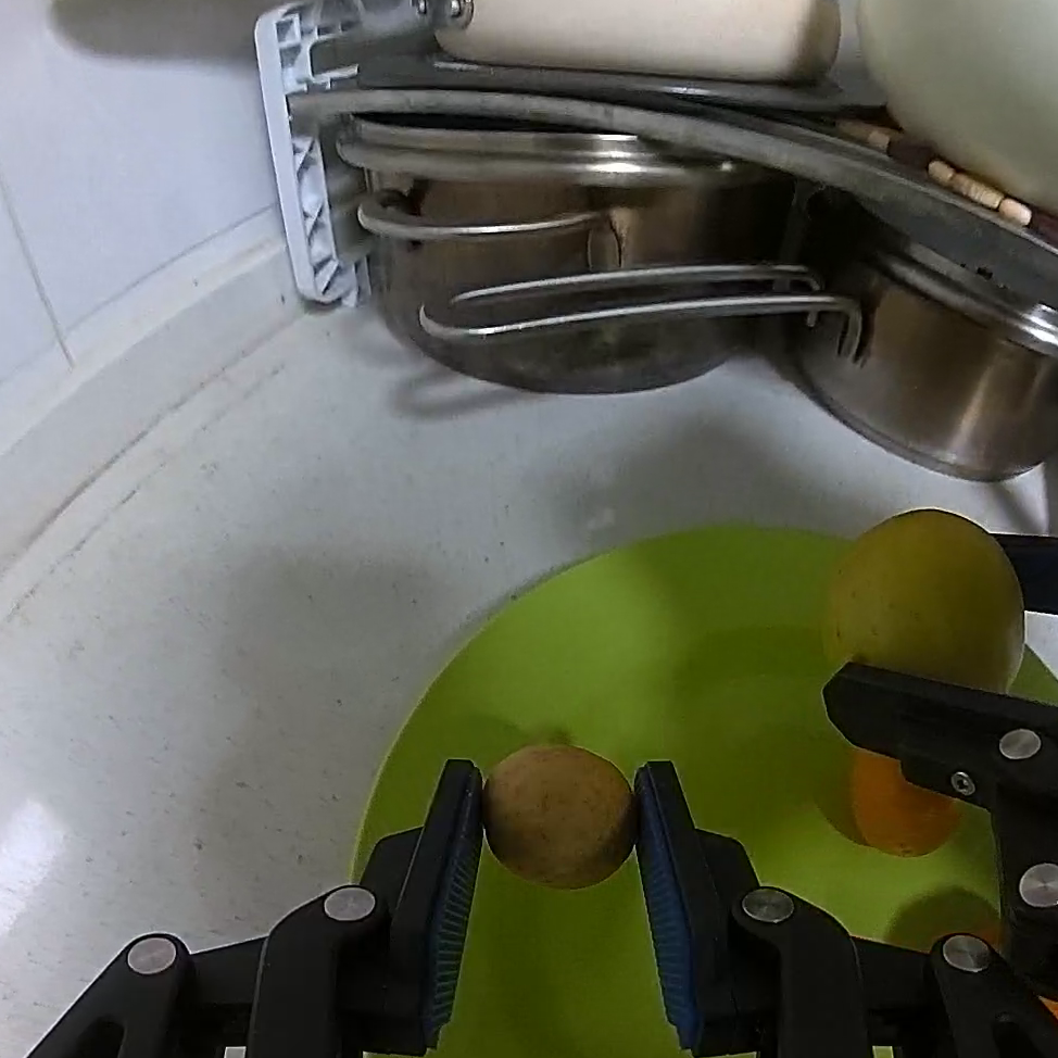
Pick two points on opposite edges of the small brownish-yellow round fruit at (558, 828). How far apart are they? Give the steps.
True size ≈ 2.5 cm
Edges: (558, 743), (558, 890)
Size in pixels = 890 − 743 = 147 px
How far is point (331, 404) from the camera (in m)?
0.268
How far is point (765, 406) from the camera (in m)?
0.273
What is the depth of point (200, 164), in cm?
22.1
